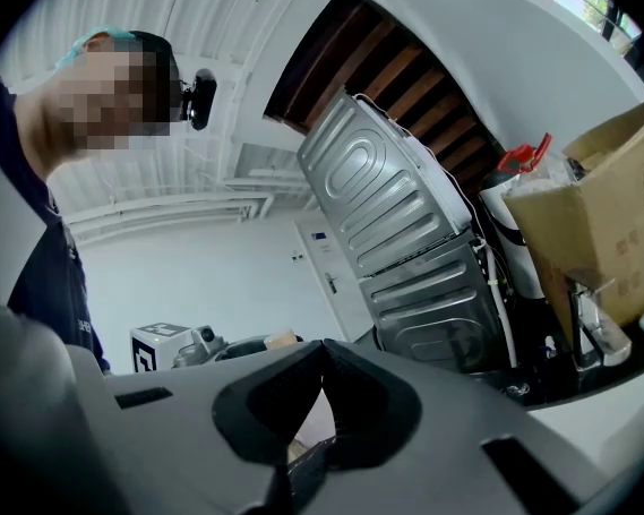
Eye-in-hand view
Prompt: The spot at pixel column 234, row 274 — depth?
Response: 1.86 metres.

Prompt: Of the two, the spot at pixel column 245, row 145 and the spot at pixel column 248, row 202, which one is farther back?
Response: The spot at pixel column 248, row 202.

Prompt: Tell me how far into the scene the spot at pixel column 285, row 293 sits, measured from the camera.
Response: 2.09 metres.

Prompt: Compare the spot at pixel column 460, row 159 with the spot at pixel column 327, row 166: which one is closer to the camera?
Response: The spot at pixel column 327, row 166.

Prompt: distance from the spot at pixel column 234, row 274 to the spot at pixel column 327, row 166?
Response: 1.64 metres.

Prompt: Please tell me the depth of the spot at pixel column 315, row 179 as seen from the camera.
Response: 0.85 metres.

